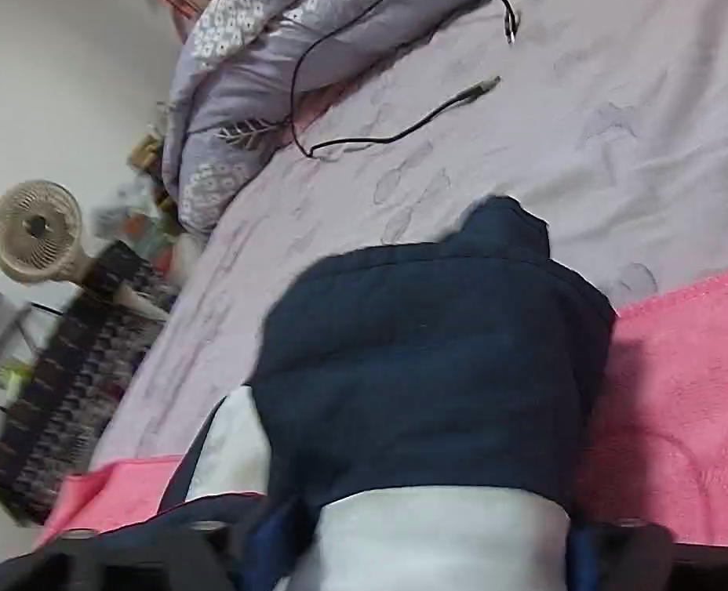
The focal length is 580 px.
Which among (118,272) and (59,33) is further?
(59,33)

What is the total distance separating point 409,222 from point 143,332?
1.380m

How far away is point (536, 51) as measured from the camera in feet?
1.205

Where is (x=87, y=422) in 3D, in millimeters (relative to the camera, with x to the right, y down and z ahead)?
(-737, 316, 1407)

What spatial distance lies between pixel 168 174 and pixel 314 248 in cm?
59.3

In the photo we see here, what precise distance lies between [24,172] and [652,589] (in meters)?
2.170

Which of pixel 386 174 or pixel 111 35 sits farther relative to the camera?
pixel 111 35

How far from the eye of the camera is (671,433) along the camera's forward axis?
13.5 centimetres

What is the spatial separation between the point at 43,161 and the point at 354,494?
2145mm

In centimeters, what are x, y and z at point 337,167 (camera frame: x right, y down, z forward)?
(-2.6, -12.4, 55.9)

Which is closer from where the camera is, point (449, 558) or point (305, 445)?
point (449, 558)

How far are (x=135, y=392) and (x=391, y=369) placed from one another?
644 mm

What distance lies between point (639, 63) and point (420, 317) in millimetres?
220

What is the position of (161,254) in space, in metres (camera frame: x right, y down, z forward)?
(-0.623, -0.135, 1.735)

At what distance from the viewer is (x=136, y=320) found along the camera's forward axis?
1560 millimetres

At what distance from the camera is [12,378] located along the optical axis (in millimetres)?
1368

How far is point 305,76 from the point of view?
0.741 m

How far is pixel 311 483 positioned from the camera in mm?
127

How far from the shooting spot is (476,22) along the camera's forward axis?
51.6 cm

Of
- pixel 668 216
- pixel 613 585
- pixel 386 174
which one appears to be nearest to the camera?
pixel 613 585

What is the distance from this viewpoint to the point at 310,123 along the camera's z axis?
2.596 feet

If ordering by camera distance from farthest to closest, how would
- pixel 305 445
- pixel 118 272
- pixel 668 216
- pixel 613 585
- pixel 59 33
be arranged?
pixel 59 33 → pixel 118 272 → pixel 668 216 → pixel 305 445 → pixel 613 585

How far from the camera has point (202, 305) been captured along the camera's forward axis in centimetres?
66.1
